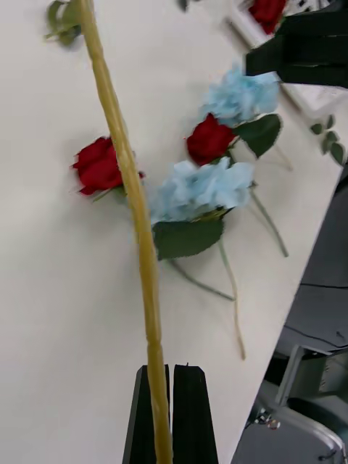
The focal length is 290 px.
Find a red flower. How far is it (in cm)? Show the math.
Position in the image: (208, 141)
Edges: (194, 160), (222, 124)
Apparent span = sqrt((222 - 194)**2 + (160 - 124)**2) = 46 px
Real span ~ 7.4 cm
Distance from the camera = focal length * real span / apparent span = 290 * 7.4 / 46 = 46.7 cm
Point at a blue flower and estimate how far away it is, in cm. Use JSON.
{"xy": [188, 191], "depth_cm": 37.3}
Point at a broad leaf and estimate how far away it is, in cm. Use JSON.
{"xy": [168, 241], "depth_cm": 34.4}
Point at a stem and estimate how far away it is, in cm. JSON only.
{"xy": [225, 259], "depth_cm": 48.4}
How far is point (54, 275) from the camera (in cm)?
34.1
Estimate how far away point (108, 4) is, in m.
0.500
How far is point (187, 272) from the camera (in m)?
0.439
